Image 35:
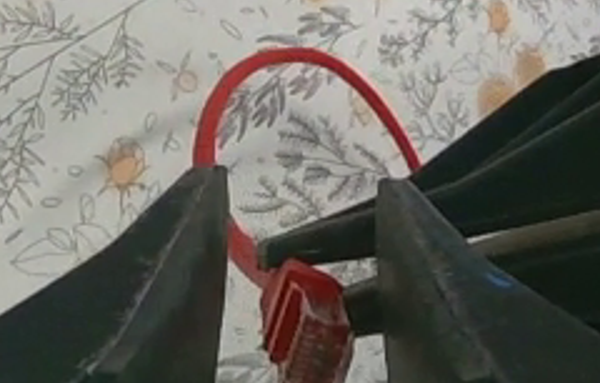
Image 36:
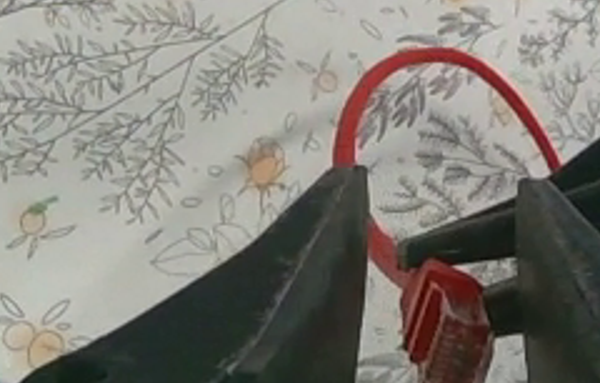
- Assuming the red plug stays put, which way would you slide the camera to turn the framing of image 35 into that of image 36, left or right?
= left
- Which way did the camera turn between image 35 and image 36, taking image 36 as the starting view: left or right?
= right
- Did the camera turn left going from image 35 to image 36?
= yes
